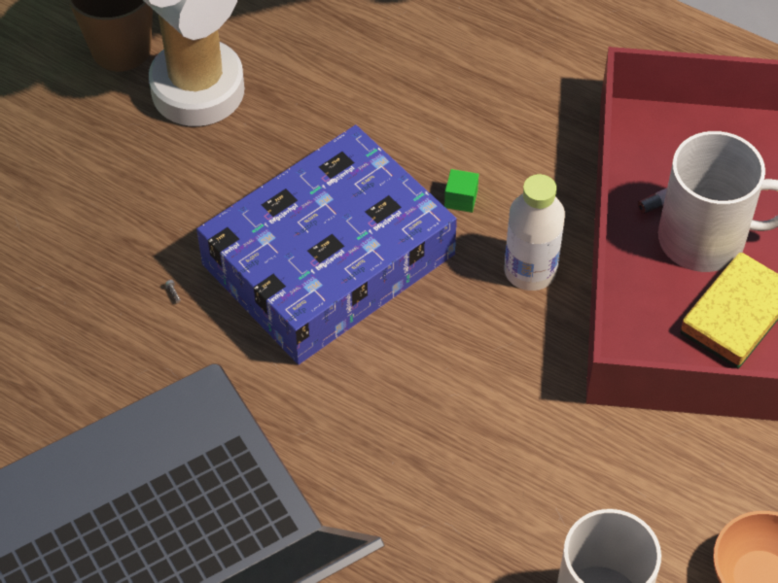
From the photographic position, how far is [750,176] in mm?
1699

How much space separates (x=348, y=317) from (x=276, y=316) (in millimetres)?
75

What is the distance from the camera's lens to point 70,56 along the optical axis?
189.3 centimetres

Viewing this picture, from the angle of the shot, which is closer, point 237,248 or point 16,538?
point 16,538

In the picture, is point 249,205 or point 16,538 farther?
point 249,205

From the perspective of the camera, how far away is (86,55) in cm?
189.3

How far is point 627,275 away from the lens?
173.0 cm

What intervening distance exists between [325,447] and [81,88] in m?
0.508

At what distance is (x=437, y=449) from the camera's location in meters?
1.627

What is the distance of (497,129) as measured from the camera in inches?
72.29

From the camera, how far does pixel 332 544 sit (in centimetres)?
145.7

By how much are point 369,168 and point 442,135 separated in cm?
13.3

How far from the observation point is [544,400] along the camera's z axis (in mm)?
1655

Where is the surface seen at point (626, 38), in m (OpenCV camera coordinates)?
(0.257, -0.274, 1.906)

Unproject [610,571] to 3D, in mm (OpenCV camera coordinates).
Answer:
(195, 248, 1554)

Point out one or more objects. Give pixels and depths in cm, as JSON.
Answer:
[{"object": "cube", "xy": [461, 190], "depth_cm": 175.6}, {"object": "box", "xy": [327, 243], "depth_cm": 168.0}]

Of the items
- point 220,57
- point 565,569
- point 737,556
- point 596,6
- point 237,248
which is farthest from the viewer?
point 596,6

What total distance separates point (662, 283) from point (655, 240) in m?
0.051
